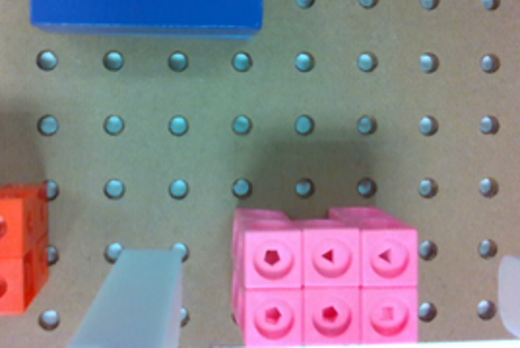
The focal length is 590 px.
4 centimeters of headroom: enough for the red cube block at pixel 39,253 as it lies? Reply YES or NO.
YES.
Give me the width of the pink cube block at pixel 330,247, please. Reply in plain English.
I'd say 1.9 centimeters.
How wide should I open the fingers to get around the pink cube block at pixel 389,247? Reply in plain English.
I'd put it at 1.8 centimeters.
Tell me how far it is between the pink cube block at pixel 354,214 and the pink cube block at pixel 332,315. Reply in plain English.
4.0 centimeters or so.
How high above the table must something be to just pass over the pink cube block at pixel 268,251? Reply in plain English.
Its top is 4.0 centimeters up.
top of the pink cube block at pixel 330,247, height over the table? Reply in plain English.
Its top is 4.0 centimeters up.
